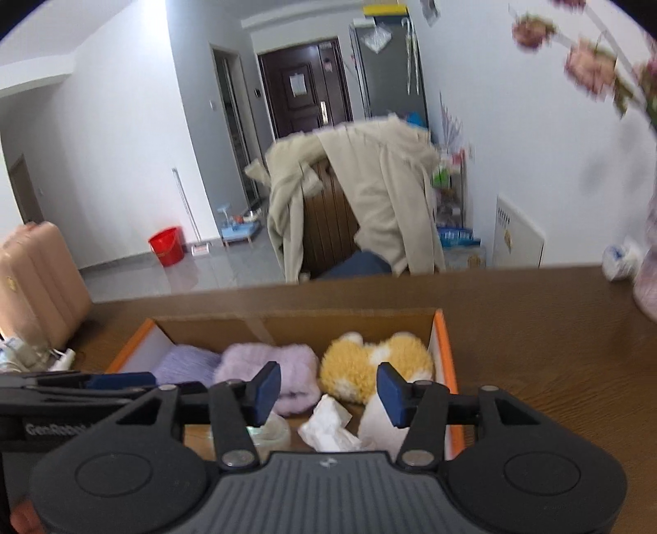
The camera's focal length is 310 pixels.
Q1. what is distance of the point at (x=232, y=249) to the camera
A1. 262 centimeters

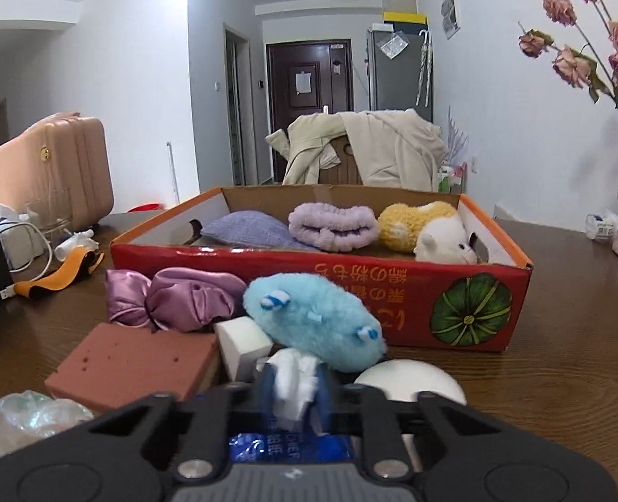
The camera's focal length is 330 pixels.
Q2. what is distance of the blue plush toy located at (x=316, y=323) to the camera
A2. 15 centimeters

